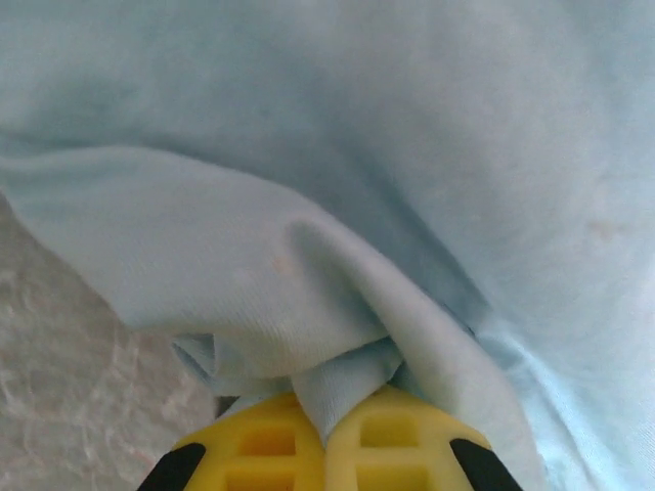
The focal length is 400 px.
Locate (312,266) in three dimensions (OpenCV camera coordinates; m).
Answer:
(-0.002, 0.004, 0.080)

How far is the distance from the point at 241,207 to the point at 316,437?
4.6cm

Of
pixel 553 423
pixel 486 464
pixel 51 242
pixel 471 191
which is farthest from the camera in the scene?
pixel 553 423

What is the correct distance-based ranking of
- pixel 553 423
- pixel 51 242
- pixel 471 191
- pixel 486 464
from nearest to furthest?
1. pixel 486 464
2. pixel 51 242
3. pixel 471 191
4. pixel 553 423

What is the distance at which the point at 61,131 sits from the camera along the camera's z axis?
0.265 feet

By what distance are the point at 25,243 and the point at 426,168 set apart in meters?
0.090

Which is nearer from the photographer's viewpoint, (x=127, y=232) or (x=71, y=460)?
(x=127, y=232)

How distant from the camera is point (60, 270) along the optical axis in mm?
85

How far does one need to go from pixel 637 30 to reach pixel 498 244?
0.192ft

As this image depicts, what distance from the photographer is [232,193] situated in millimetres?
82

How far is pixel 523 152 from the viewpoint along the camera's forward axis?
0.333ft

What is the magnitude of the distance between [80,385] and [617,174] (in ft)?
0.488

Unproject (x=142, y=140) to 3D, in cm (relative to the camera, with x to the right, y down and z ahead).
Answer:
(-3.8, -2.3, 8.5)

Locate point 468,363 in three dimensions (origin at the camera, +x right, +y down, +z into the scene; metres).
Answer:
(0.032, 0.026, 0.089)

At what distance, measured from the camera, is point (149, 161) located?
0.082 metres

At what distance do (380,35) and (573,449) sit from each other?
0.137 m

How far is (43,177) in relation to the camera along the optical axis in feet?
0.262

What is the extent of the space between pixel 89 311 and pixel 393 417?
2.74 inches

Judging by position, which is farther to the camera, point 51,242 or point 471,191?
point 471,191

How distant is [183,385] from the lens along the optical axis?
4.10 inches

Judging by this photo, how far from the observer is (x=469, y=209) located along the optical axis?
0.104 m

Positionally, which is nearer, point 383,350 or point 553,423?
point 383,350

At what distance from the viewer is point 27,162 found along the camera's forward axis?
7.9 cm
